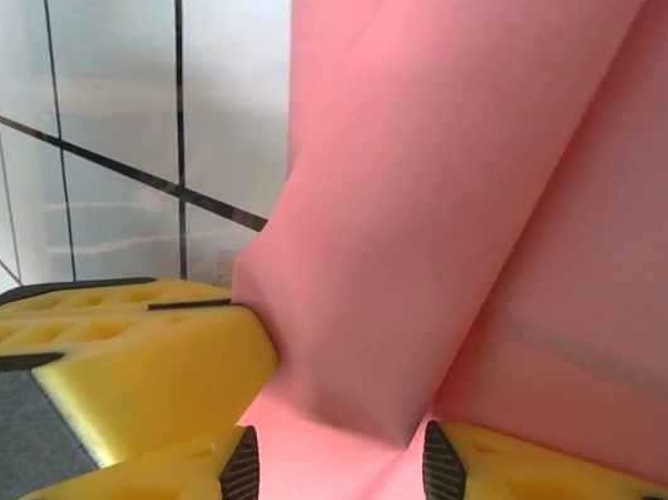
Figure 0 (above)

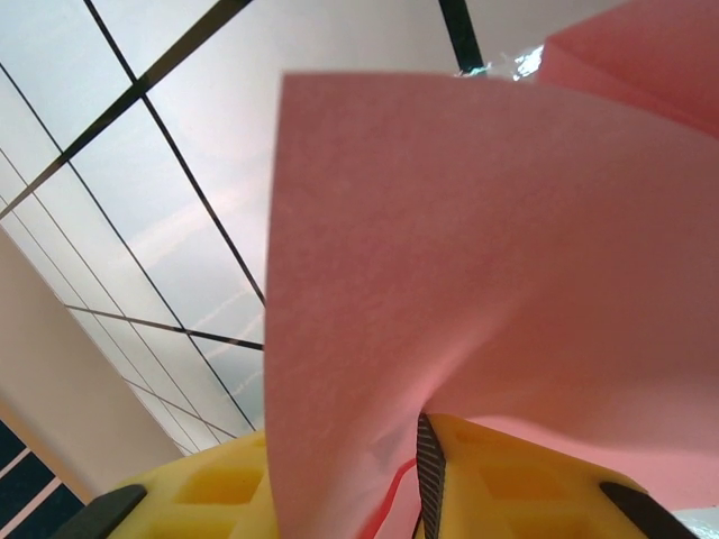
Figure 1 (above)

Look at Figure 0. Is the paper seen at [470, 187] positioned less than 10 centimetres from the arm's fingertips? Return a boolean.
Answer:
True
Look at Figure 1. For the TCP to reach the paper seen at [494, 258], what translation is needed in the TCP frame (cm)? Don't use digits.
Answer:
Two centimetres to the right, five centimetres up and one centimetre back.
